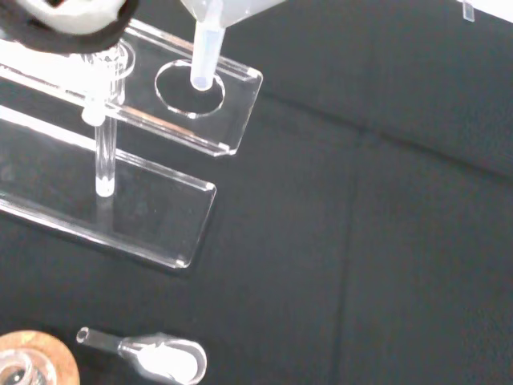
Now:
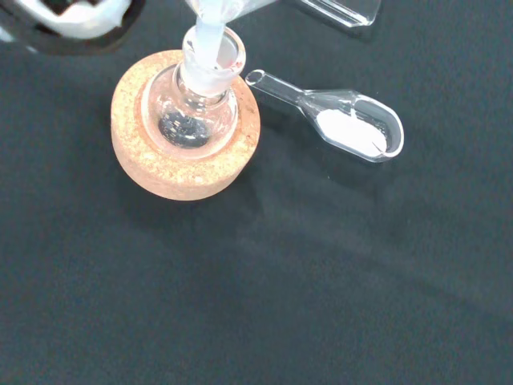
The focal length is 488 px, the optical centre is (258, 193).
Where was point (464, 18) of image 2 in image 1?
[272, 241]
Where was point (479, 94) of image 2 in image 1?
[283, 305]
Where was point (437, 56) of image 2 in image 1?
[247, 278]
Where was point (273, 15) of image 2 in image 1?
[109, 270]
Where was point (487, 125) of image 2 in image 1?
[289, 331]
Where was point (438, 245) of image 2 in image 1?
out of view
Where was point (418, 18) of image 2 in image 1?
[232, 249]
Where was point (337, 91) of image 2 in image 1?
[150, 335]
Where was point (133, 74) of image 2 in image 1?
out of view
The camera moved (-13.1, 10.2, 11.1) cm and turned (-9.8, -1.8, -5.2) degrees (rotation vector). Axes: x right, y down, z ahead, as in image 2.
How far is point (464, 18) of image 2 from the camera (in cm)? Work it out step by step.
Same point in image 1: (272, 241)
Lens distortion: small
Without the rotation = (272, 241) rotated by (9.8, 1.8, 5.2) degrees = (287, 159)
Shift in x = 287 - 464 = -177 px
Pixels from centre = 287 - 258 = 29 px
Depth = (focal length * move right - pixels from centre * move ahead) / shift = (488 * (-13.1) - 29 * 11.1) / (-177) = (-6392.8 - 321.9) / (-177) = -6714.7 / (-177) = 37.9 cm
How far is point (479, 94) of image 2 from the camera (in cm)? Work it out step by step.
Same point in image 1: (283, 305)
Lens distortion: small
Without the rotation = (283, 305) rotated by (9.8, 1.8, 5.2) degrees = (291, 222)
Shift in x = 291 - 479 = -188 px
Pixels from centre = 291 - 258 = 33 px
Depth = (focal length * move right - pixels from centre * move ahead) / shift = (488 * (-13.1) - 33 * 11.1) / (-188) = (-6392.8 - 366.3) / (-188) = -6759.1 / (-188) = 36.0 cm
